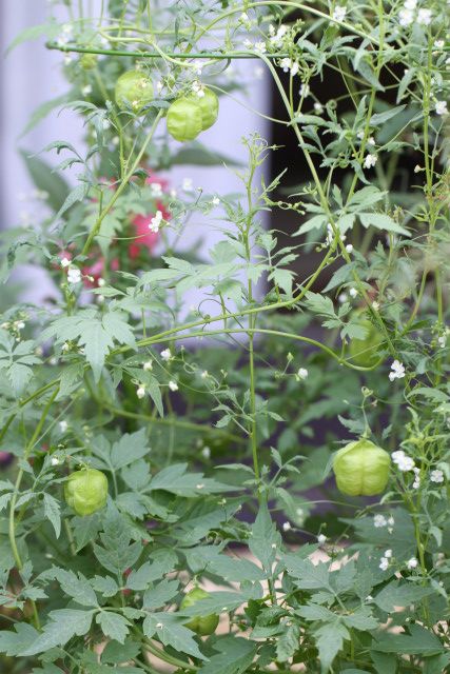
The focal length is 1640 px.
teleop here, will the green seed pod @ <362, 469> fit between the pads at 1cm open?
(1) No (2) Yes
1
What's the distance to the serrated leaf @ <172, 633> from the camera position?
(1) 84.8cm (2) 50.1cm
1
How long is the green leaf @ <186, 482> please?
(1) 4.9cm (2) 10.3cm (3) 22.0cm (4) 46.8cm
1
